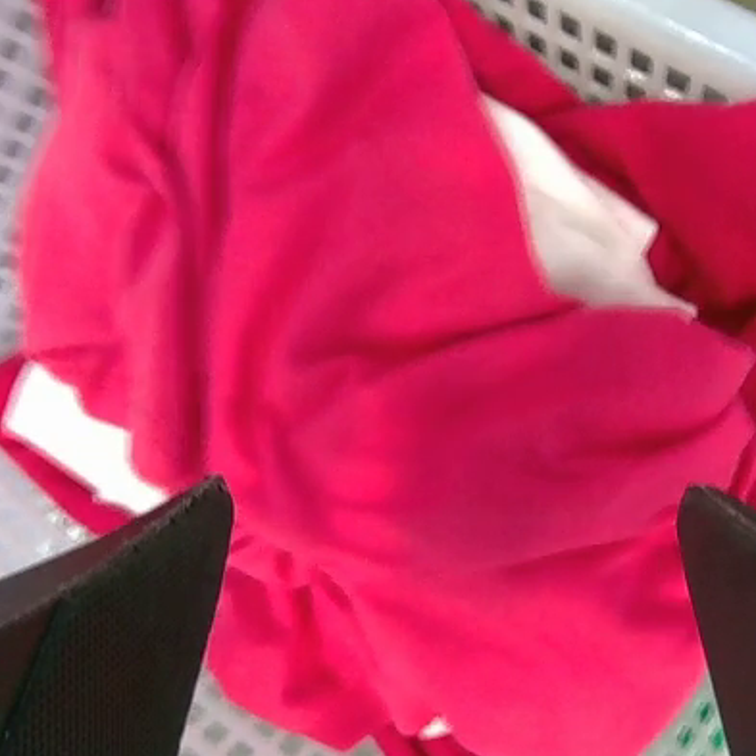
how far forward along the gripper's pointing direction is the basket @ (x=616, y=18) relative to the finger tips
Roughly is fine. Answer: 11 centimeters
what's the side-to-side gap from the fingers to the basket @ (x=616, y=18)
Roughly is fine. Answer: Right: 4 centimeters
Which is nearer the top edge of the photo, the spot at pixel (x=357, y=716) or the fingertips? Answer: The fingertips
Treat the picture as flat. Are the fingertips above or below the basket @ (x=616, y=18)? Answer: Below
